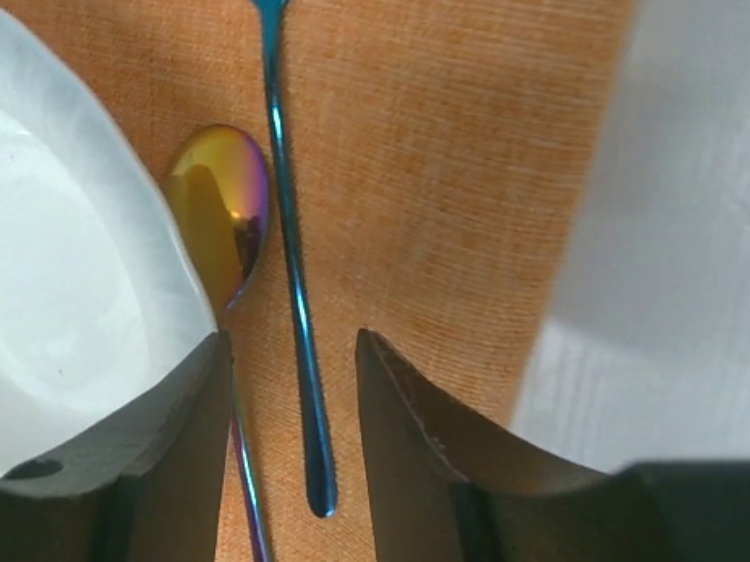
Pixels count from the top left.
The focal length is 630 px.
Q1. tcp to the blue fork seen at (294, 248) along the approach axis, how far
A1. roughly 3.7 cm

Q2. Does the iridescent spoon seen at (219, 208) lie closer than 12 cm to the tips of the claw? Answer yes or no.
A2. yes

